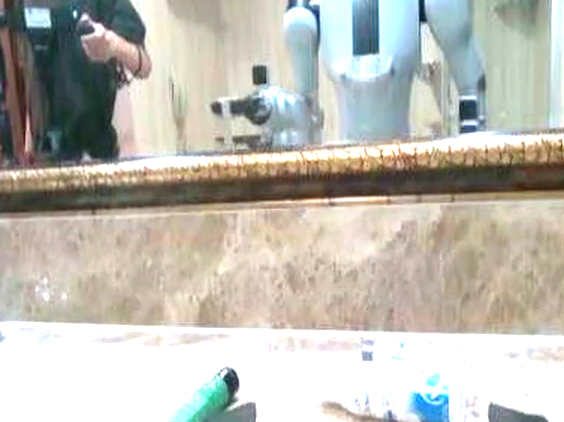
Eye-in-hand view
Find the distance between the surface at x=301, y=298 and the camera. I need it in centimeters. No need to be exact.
Looks like 62 centimetres.
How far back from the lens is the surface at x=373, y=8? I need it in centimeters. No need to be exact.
It's roughly 132 centimetres from the lens.
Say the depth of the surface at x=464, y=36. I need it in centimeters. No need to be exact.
Around 133 centimetres.
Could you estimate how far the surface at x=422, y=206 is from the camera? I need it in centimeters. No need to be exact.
It's roughly 56 centimetres from the lens.
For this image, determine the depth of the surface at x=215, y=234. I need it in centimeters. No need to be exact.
The camera is 66 centimetres from the surface at x=215, y=234.
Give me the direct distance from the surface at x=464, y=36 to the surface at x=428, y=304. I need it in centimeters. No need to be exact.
Straight line: 94 centimetres.
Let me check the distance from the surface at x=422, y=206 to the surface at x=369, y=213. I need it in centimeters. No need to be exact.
That's roughly 6 centimetres.
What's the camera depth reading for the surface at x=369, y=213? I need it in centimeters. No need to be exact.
The depth is 58 centimetres.
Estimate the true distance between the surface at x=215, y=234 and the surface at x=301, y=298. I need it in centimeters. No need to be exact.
Estimated: 13 centimetres.
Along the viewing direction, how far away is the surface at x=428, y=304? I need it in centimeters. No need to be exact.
Somewhere near 56 centimetres.
